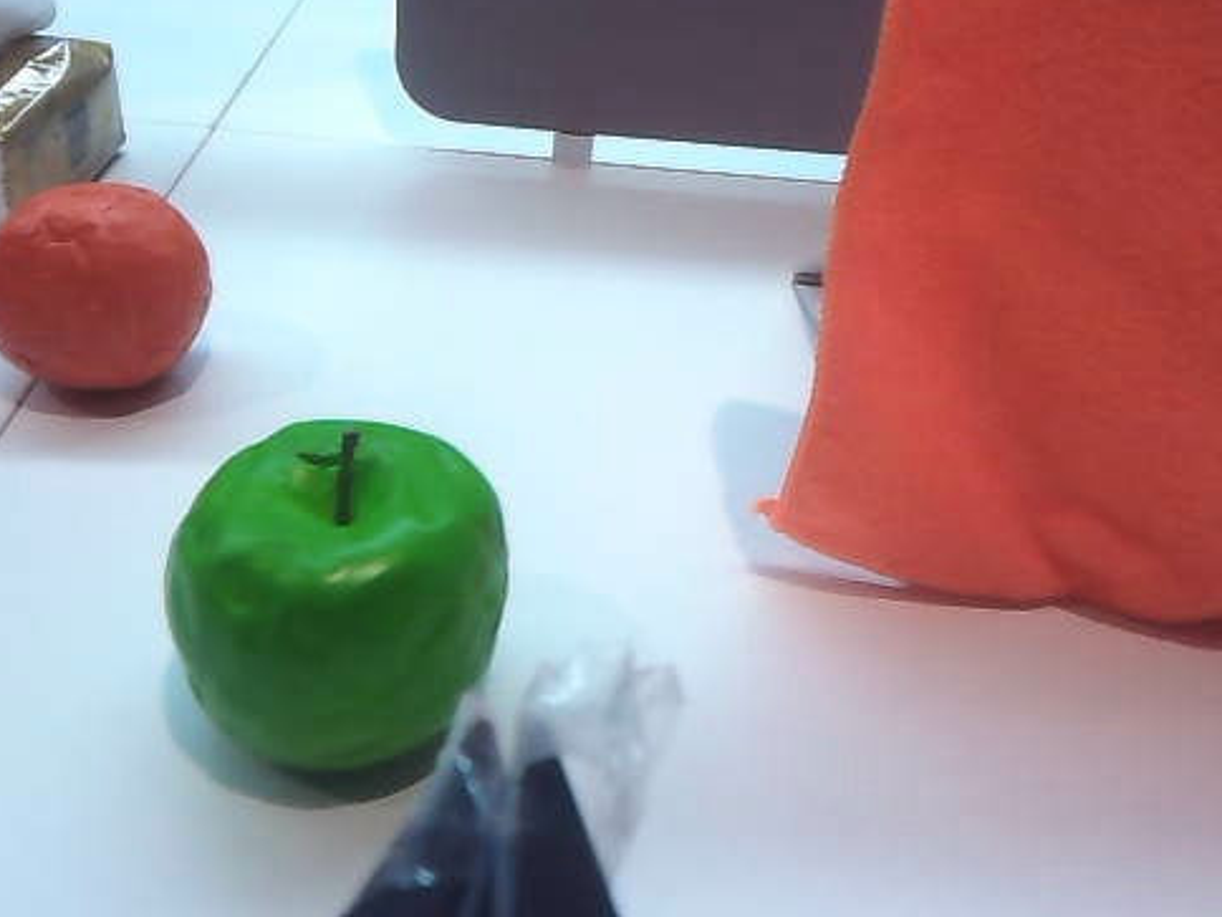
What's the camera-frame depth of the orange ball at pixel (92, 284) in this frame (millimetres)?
That's 372 mm.

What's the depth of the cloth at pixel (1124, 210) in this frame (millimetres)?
That's 310 mm.

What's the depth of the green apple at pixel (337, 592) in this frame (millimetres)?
That's 246 mm.

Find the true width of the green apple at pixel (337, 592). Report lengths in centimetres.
roughly 7.6 cm

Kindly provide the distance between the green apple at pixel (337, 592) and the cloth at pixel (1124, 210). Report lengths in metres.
That's roughly 0.225 m.

